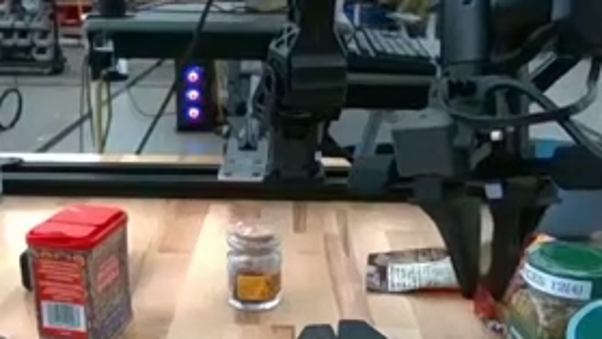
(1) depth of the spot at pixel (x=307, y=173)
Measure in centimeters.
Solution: 77.4
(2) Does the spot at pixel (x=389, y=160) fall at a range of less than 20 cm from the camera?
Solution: no
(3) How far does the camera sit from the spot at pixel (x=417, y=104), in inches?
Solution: 48.1
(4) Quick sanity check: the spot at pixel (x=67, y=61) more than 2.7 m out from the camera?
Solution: yes
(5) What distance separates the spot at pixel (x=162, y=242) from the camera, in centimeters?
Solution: 63.1
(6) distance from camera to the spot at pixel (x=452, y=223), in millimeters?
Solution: 479
